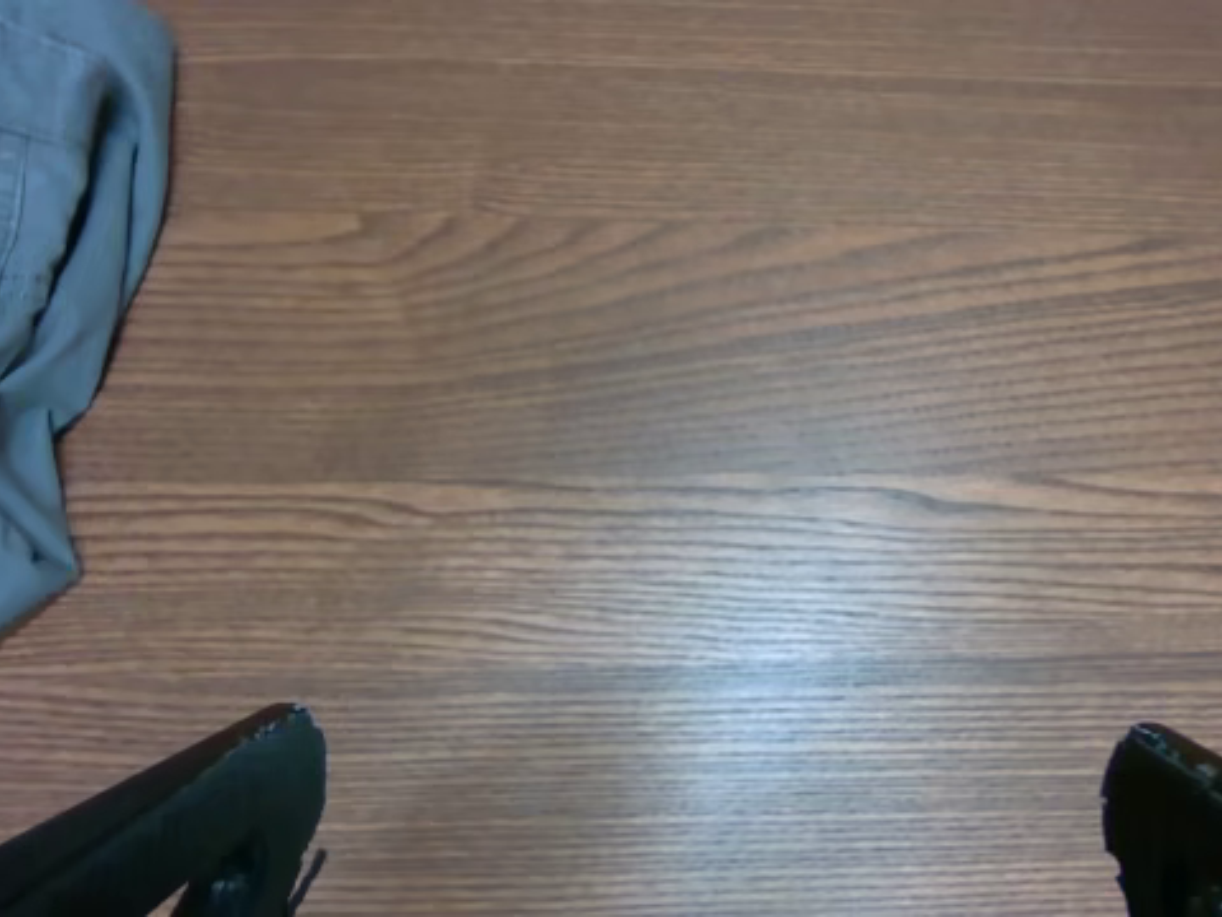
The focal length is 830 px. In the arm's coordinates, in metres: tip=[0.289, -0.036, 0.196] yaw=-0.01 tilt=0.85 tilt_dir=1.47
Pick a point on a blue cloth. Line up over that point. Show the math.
Blue cloth: at (36, 75)
Where the gripper would land: (655, 781)
Offset right in the picture: about -0.236 m
Offset up in the picture: about 0.238 m
Picture right, in the arm's axes = (cos(yaw), sin(yaw)) = (cos(-0.01), sin(-0.01)) = (1.000, -0.010)
Picture up, in the arm's axes = (-sin(yaw), cos(yaw)) = (0.010, 1.000)
Move = offset right * picture right + offset up * picture up = -0.236 * (1.000, -0.010) + 0.238 * (0.010, 1.000) = (-0.234, 0.240) m
New position = tip + move = (0.289, -0.036) + (-0.234, 0.240) = (0.055, 0.204) m
Length of the move = sqrt((-0.234)^2 + 0.240^2) = 0.335 m
Lined up before moving (within 0.02 m)? 0.335 >= 0.02, so no
